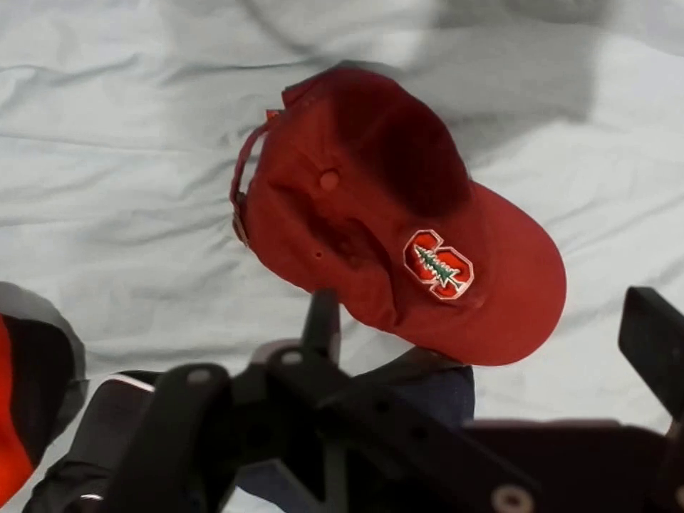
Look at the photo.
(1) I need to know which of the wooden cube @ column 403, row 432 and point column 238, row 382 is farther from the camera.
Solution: No wooden cube in view.
(2) Where in the image do you see the maroon cap, and how far from the camera (in metres)?
Solution: column 369, row 214, 0.38 m
